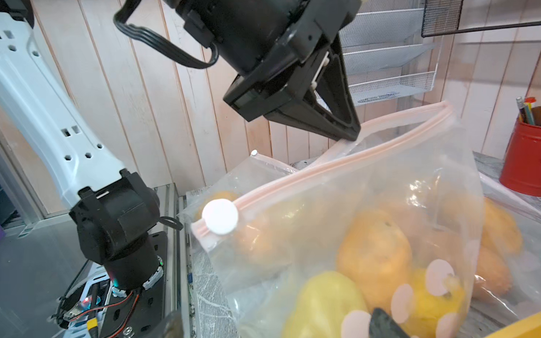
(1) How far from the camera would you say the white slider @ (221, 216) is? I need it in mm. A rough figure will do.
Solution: 124 mm.
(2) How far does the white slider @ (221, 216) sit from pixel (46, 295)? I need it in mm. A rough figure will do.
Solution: 426 mm.
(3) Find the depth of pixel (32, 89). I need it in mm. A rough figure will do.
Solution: 264 mm.
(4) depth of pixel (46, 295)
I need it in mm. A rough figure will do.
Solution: 370 mm.
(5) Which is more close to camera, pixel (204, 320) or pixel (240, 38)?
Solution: Pixel (240, 38).
